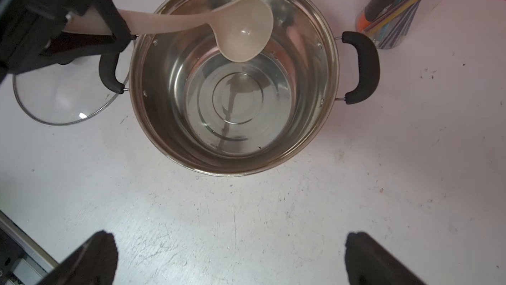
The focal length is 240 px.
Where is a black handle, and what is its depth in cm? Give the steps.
Location: (369, 60)
Edge pixels: (359, 33), (363, 100)
Size in the image = sqrt((363 - 359)^2 + (100 - 33)^2) = 67 px
Actual size: about 7.6 cm
Depth = focal length * actual size / size in the image = 240 * 7.6 / 67 = 27.2 cm
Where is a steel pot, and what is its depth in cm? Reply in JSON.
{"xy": [228, 116], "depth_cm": 41.2}
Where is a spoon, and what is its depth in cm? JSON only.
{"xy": [240, 21], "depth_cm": 35.8}
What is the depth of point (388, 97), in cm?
38.9
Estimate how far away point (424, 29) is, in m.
0.417
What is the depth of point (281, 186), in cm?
36.8
